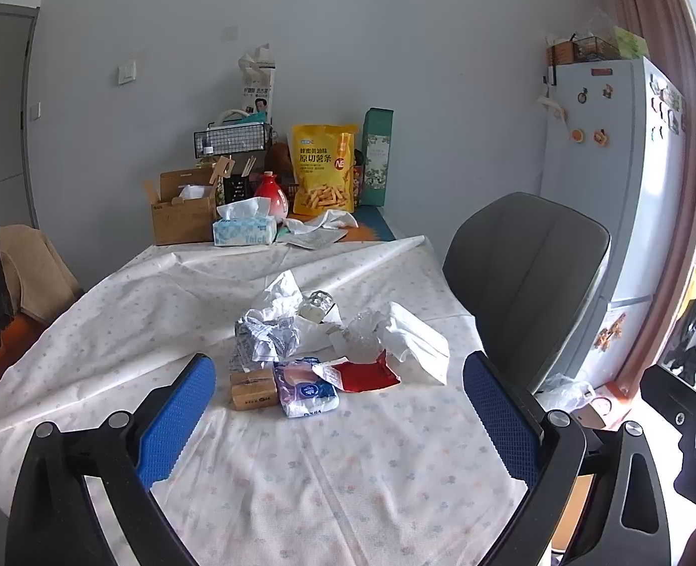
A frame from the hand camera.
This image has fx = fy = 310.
(1) Tell me how far into the scene the cardboard box seen at (182, 209) sits, measured from the camera. Tell me briefly.
Solution: Estimated at 65.7 centimeters.
(2) What's the distance to the blue-white tissue pack seen at (306, 393) from the camera position? Tell me briefly.
Solution: Somewhere near 29.4 centimeters.
(3) depth from camera for the tissue box seen at (243, 231)
Tell me briefly.
Solution: About 66.2 centimeters from the camera.
